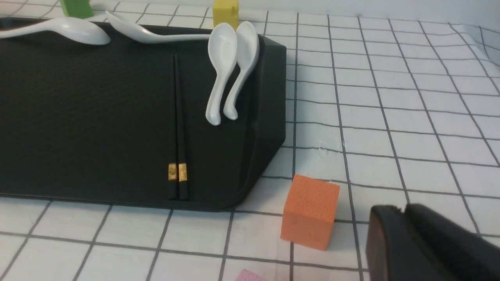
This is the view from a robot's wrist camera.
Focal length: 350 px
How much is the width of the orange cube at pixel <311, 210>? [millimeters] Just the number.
33
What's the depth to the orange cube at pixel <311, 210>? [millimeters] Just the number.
237
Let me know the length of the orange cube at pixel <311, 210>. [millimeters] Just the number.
48
